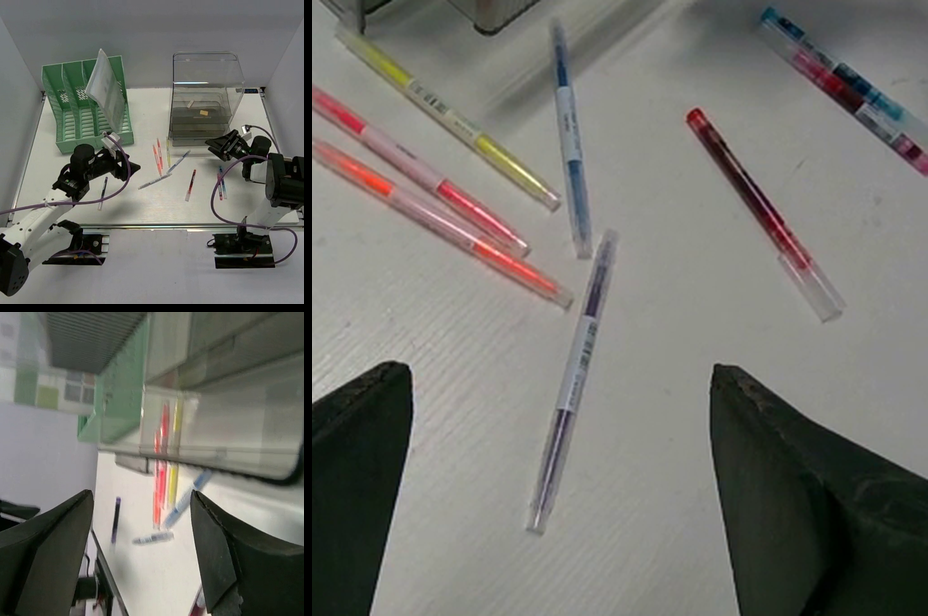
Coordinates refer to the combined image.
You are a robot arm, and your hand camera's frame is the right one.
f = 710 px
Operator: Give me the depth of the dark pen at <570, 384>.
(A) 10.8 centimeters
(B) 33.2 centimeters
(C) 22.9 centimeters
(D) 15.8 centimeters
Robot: (B)
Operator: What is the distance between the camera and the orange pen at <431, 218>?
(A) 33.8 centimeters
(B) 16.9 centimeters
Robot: (A)
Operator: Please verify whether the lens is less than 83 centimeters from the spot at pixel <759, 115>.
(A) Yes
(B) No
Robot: (A)
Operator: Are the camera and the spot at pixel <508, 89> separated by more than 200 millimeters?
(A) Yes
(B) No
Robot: (A)
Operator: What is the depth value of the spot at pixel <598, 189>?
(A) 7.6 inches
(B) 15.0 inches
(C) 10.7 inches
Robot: (B)
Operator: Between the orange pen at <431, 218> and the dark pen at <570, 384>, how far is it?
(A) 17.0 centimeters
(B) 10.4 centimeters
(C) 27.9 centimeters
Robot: (B)
